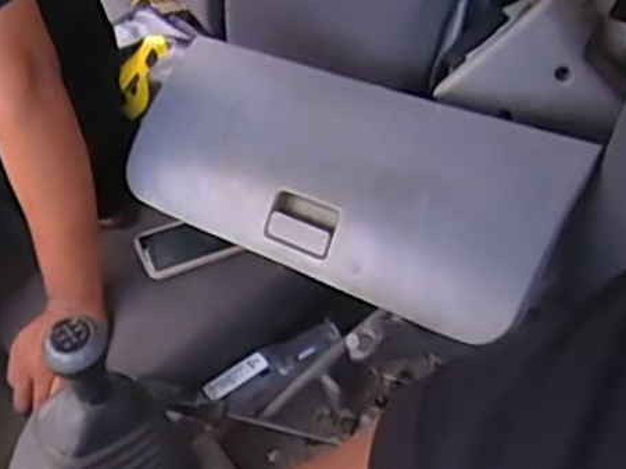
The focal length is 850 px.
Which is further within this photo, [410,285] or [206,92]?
[206,92]

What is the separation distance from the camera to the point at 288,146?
847mm

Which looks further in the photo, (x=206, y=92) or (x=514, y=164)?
(x=206, y=92)

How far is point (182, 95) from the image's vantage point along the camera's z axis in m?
0.921

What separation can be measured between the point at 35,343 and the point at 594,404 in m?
0.735

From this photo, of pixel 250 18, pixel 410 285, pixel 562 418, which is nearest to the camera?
pixel 562 418

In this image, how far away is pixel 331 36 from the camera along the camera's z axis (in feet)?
3.979

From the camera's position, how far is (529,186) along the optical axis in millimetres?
705

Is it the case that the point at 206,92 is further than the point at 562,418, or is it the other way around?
the point at 206,92

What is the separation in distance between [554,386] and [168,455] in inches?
21.29

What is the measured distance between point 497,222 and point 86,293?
1.431ft

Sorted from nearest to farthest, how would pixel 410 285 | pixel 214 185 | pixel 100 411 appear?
1. pixel 100 411
2. pixel 410 285
3. pixel 214 185

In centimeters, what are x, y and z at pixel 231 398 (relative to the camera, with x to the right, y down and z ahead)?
(-8.5, 17.1, 87.9)

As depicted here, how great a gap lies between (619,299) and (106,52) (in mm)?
1082

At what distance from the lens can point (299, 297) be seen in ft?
3.034

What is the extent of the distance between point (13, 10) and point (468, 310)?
489 millimetres

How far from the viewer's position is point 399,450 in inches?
10.08

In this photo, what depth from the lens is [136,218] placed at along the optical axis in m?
0.983

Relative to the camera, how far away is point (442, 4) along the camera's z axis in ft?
3.861

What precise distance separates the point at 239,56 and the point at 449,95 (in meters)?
0.228

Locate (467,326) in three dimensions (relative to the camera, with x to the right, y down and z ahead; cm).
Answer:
(12.9, 7.7, 71.4)

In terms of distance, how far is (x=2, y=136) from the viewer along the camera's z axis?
0.818m

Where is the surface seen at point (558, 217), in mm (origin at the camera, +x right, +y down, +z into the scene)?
(200, -14, 699)
